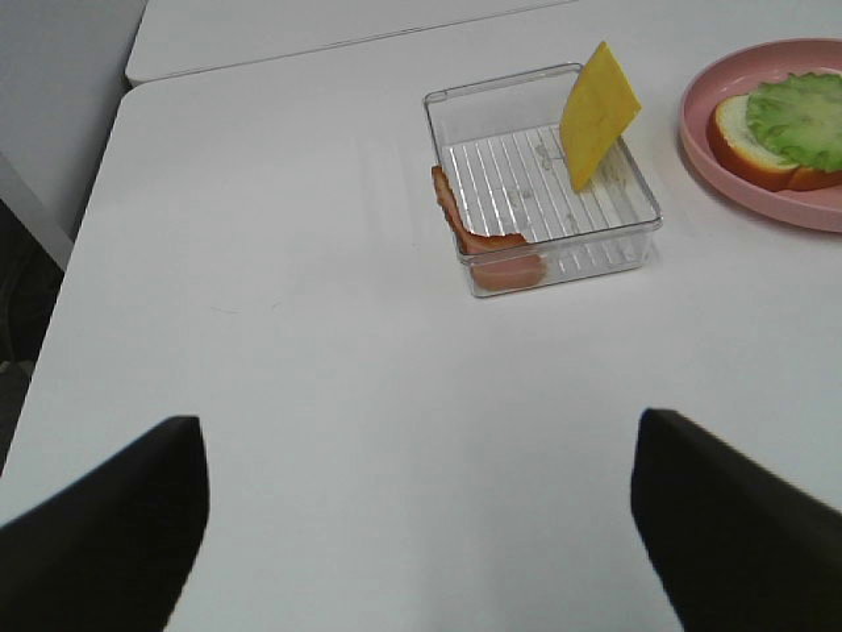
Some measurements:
How far up or down in the gripper frame must the TCP shift to be aligned with the cheese located at x=600, y=108?

up by 2.4 cm

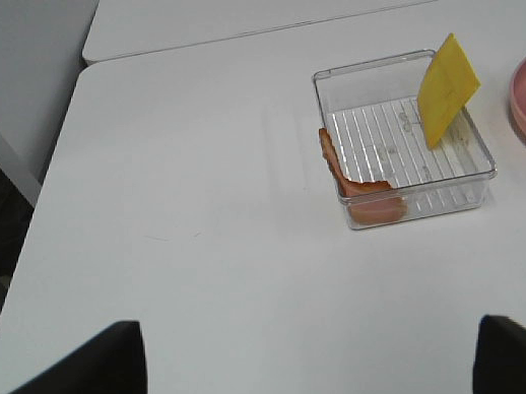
How far up or down in the gripper frame must the TCP shift to be aligned with the cheese located at x=449, y=83?

up by 2.4 cm

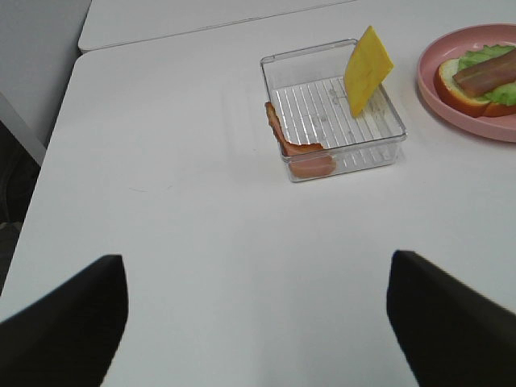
How far up or down in the gripper frame must the TCP shift to be aligned with the sandwich located at x=476, y=84?

up by 0.7 cm

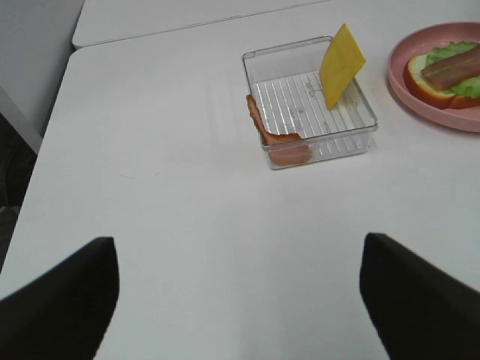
How far up or down in the gripper frame must the TCP shift to be aligned with the cheese located at x=343, y=59?

up by 2.7 cm

